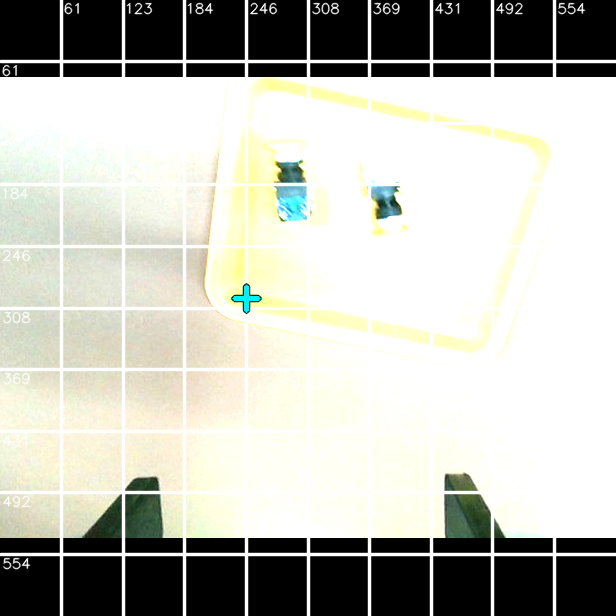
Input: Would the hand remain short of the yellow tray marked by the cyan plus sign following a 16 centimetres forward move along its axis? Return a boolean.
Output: true
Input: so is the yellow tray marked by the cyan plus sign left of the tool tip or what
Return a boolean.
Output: true
